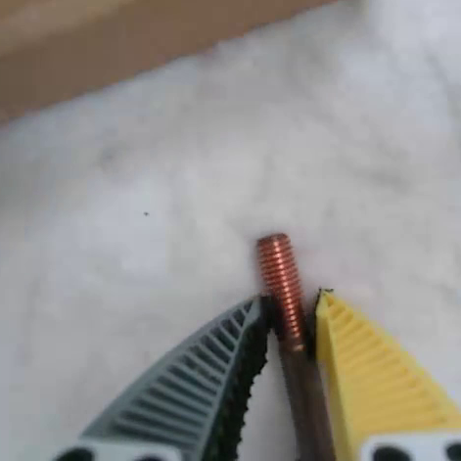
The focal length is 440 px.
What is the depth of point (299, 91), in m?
0.118
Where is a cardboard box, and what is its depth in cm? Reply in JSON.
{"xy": [95, 50], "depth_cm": 8.6}
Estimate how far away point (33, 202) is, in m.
0.118
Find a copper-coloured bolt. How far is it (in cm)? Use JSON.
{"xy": [283, 285], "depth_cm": 11.6}
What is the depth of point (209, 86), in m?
0.117
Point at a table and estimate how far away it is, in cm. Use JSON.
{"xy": [447, 187], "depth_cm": 12.2}
